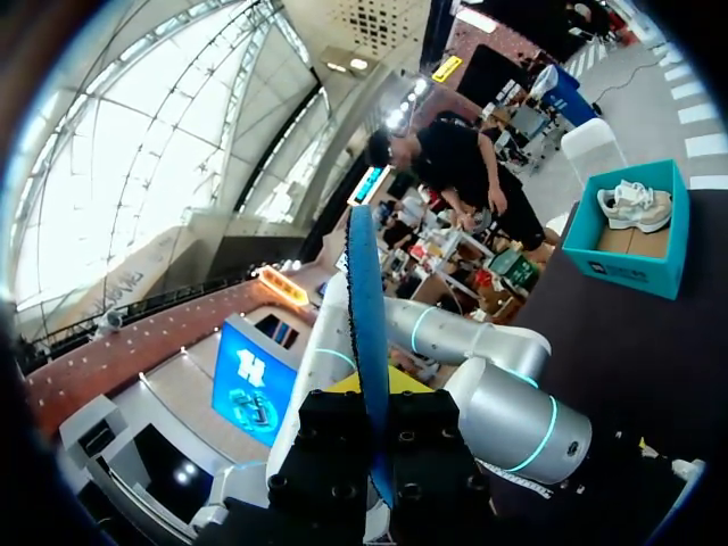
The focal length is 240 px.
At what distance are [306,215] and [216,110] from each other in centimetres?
380.9

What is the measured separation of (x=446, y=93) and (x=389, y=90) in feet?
4.823

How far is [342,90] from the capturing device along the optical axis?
4.438 m

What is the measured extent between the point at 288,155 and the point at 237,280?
10.352ft

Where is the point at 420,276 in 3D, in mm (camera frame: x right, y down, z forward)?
(489, -35, 2900)

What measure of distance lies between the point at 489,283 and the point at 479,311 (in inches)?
12.19

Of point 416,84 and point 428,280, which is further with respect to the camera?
point 416,84

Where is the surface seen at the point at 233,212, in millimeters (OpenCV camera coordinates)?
(-3122, -1445, 4288)

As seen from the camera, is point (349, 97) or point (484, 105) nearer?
point (484, 105)

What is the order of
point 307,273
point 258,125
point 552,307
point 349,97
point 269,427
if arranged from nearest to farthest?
1. point 552,307
2. point 269,427
3. point 258,125
4. point 349,97
5. point 307,273

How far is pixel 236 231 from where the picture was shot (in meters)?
4.507

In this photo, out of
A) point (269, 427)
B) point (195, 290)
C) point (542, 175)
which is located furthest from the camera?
point (195, 290)

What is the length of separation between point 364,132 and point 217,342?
5919 millimetres

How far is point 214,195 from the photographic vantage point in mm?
3571

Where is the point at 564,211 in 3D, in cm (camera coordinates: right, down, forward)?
(187.0, -69.8, 182.8)

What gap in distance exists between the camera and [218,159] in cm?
320.4

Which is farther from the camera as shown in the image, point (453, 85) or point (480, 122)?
point (453, 85)

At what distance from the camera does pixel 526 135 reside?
103.45 inches

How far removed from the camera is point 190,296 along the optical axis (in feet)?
12.062

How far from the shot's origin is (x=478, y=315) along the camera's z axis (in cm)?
202.6

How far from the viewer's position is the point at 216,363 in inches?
45.62

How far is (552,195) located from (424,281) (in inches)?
75.03

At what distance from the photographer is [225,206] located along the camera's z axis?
3993 millimetres
